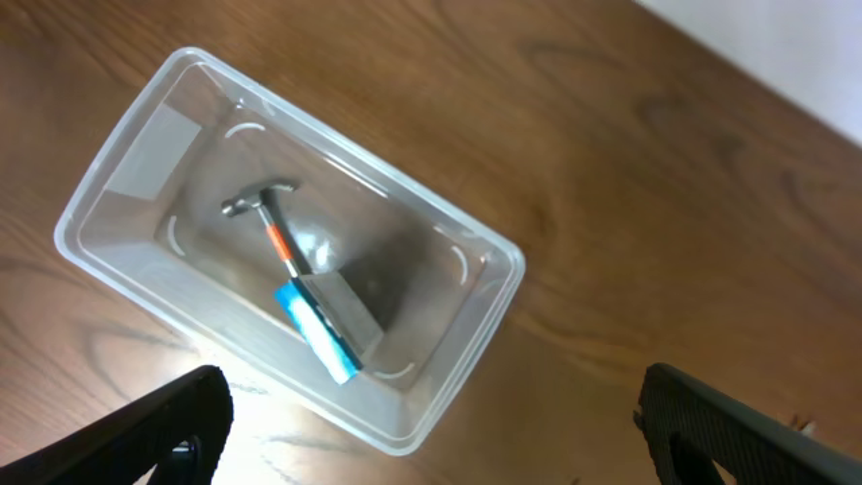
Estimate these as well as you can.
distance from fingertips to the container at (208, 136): 41 cm
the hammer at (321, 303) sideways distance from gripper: 8 cm left
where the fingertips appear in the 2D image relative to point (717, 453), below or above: above
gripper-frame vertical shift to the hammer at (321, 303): 10 cm down
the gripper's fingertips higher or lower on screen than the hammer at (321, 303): lower
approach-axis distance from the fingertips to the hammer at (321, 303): 19 cm
